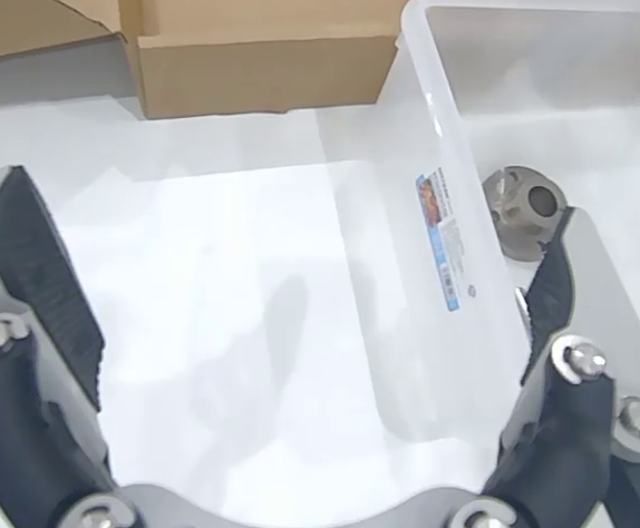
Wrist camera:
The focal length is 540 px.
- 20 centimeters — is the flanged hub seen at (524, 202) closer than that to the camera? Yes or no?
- no
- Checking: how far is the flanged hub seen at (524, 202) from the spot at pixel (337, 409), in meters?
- 0.152 meters
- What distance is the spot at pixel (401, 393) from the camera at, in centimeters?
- 27.6 centimeters
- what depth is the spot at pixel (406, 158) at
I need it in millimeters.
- 254 millimeters
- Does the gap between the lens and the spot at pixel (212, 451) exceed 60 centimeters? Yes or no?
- no
